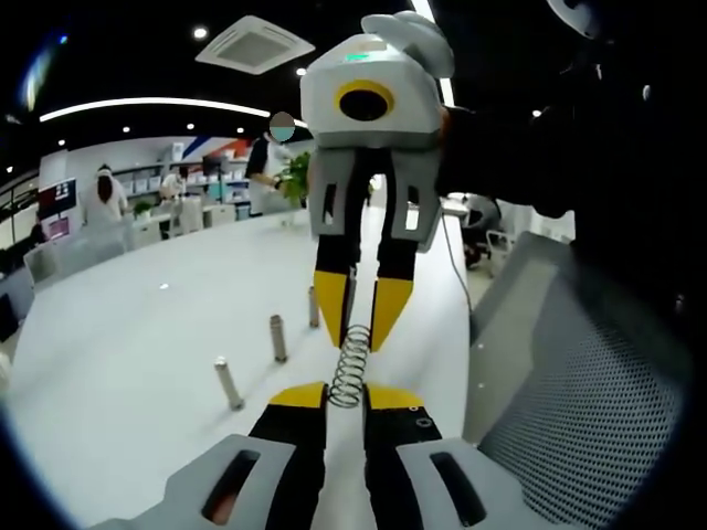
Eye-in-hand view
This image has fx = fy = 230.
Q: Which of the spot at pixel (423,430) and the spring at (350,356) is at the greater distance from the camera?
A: spring at (350,356)
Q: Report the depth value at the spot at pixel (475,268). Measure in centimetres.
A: 314.4
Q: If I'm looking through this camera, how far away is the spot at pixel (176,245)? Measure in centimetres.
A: 75.5
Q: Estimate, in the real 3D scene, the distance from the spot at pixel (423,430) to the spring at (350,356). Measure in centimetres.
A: 7.3
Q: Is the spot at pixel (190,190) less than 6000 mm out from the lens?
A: yes
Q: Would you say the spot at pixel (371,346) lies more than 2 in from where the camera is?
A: yes
